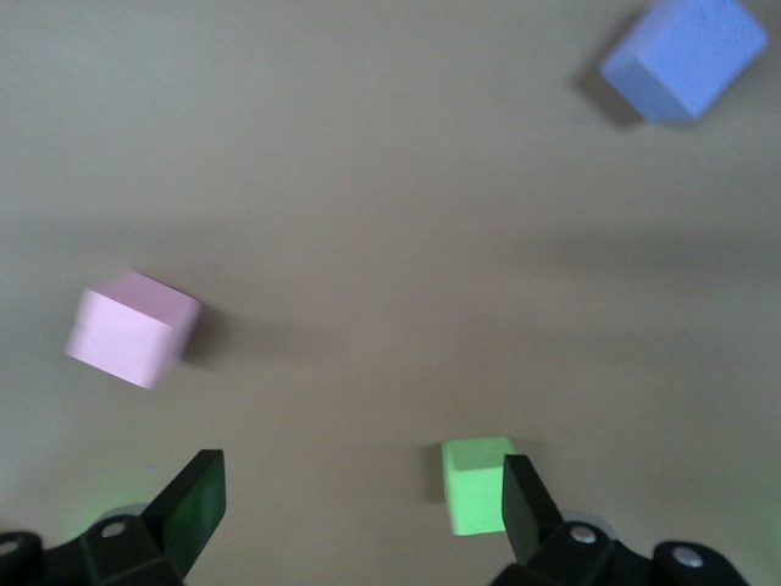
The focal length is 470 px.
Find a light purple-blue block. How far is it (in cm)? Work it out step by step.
Position in the image: (134, 320)
Edges: (111, 374), (151, 279)
Size in the image = √((151 − 111)² + (374 − 279)²) = 103 px
Real size ≈ 8.1 cm
Distance = focal length × real size ÷ size in the image = 470 × 8.1 ÷ 103 = 37.0 cm
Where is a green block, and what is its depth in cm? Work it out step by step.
Position in the image: (472, 463)
Edges: (477, 438), (485, 532)
Size in the image = √((485 − 477)² + (532 − 438)²) = 94 px
Real size ≈ 8.0 cm
Distance = focal length × real size ÷ size in the image = 470 × 8.0 ÷ 94 = 40.0 cm
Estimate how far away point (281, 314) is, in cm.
41.2
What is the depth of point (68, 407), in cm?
44.1
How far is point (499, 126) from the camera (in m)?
0.363
